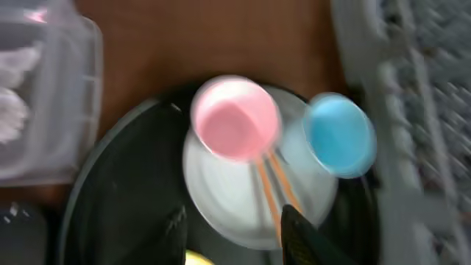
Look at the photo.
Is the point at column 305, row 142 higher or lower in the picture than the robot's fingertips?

In the picture, the point at column 305, row 142 appears higher than the robot's fingertips.

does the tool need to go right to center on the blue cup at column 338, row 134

yes

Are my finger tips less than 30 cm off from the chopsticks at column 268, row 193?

yes

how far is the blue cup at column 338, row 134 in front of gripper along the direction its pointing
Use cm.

Something like 15.2 cm.

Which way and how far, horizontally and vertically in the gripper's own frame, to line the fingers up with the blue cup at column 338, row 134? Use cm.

To line the gripper up with the blue cup at column 338, row 134 in its own frame, it should move 10.8 cm right and 3.8 cm down.

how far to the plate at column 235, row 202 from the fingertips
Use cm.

approx 19.6 cm

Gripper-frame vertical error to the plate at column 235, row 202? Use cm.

The gripper's vertical error to the plate at column 235, row 202, expressed in its own frame, is 12.7 cm down.

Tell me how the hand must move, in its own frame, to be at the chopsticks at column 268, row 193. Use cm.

Go 4.1 cm right, 12.4 cm down and 16.1 cm forward.

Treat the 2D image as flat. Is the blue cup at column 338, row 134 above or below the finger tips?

The blue cup at column 338, row 134 appears above the finger tips in the 2D image.

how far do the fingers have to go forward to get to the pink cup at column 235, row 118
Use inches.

Roughly 5.5 in ahead of the tips.

